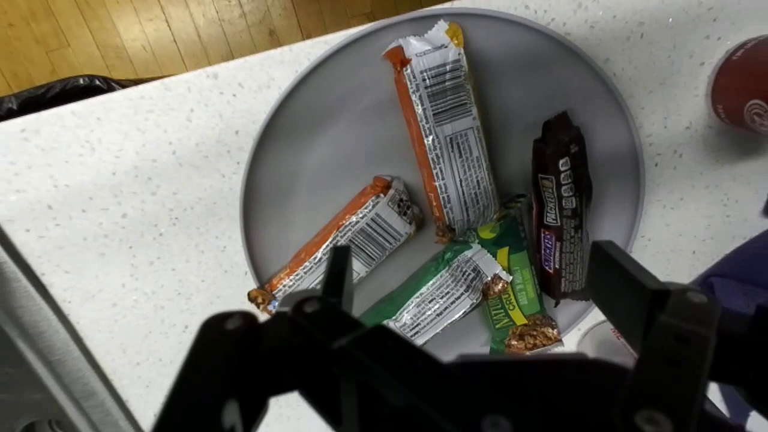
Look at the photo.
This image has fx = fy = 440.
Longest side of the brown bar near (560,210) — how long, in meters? about 0.12 m
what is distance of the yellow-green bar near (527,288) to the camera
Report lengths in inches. about 12 in
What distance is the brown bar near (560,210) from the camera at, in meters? about 0.27 m
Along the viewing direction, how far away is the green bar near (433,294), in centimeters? about 28 cm
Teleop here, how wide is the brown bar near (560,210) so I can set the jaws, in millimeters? about 32 mm
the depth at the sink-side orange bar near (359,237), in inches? about 11 in
